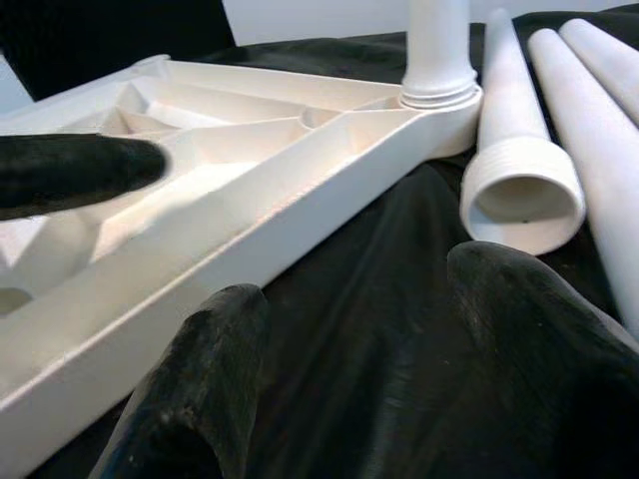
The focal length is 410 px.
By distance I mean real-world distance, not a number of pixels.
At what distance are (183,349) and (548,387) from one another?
6.0 centimetres

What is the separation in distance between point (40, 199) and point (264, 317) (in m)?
0.09

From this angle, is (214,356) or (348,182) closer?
(214,356)

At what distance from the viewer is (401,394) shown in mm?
122

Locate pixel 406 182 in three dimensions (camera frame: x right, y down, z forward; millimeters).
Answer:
(45, -28, 211)

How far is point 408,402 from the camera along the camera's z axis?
0.392 ft

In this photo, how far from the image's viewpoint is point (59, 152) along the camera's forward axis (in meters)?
0.13

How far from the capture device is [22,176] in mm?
121

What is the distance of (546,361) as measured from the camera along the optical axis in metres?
0.07

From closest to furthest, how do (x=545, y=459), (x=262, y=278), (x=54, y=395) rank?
(x=545, y=459)
(x=54, y=395)
(x=262, y=278)

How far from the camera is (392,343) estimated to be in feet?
0.45

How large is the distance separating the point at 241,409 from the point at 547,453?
0.169 ft

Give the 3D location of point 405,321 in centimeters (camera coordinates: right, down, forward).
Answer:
(3.0, 3.0, 14.2)

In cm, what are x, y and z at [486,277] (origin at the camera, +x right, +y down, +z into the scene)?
(3.3, 0.8, 8.1)

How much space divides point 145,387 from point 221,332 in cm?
1.5

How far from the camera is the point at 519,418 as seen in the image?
0.07m

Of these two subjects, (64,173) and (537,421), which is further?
(64,173)

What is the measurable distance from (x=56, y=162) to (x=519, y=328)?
0.453 feet

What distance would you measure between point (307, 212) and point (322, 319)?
1.72 inches

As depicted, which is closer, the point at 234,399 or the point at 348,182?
the point at 234,399

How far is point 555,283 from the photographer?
70 millimetres

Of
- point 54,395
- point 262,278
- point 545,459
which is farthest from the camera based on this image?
point 262,278

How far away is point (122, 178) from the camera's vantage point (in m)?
0.15
